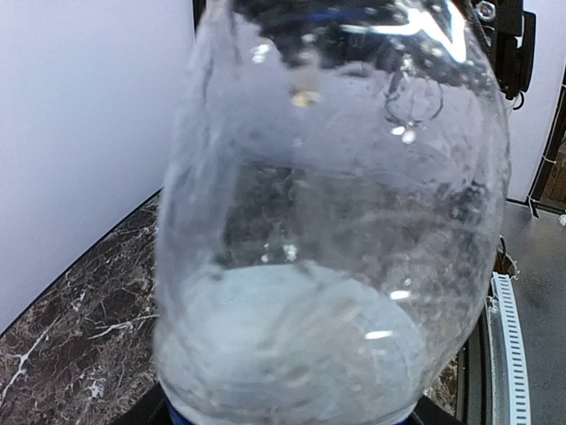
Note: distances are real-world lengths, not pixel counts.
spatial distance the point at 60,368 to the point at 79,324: 3.5 inches
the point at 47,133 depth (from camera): 17.4 inches
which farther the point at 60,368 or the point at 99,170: The point at 99,170
